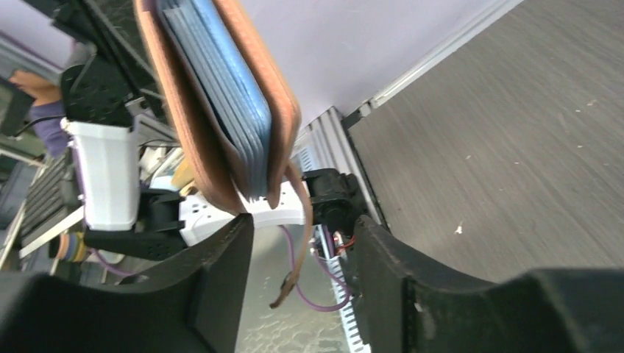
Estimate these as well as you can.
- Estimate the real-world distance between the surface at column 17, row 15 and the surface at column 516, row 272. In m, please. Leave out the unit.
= 0.831
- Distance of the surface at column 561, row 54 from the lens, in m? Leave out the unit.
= 0.478
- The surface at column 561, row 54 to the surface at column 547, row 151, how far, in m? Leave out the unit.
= 0.164
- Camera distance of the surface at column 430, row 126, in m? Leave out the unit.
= 0.578
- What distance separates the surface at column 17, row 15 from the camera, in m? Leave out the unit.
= 0.503
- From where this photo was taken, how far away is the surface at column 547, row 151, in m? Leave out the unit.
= 0.440
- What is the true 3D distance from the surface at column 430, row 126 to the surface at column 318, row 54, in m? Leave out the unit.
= 0.276
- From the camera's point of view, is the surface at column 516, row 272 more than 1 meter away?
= no
